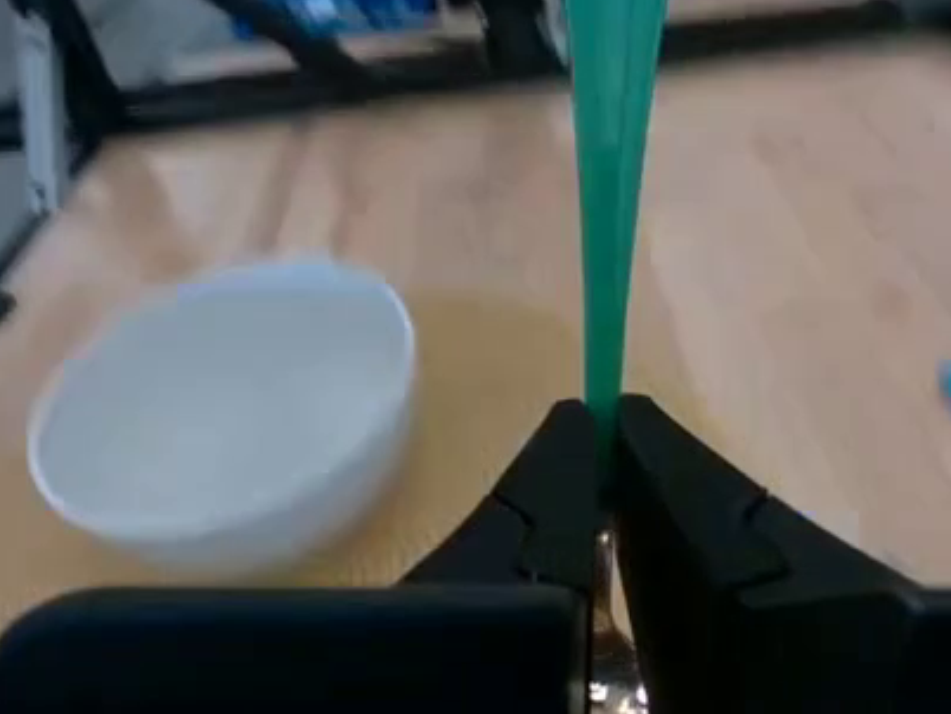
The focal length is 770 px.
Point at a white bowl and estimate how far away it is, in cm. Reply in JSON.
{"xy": [221, 419], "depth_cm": 35.8}
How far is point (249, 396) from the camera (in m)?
0.36
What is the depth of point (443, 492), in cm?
33.5
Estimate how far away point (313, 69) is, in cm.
63.6
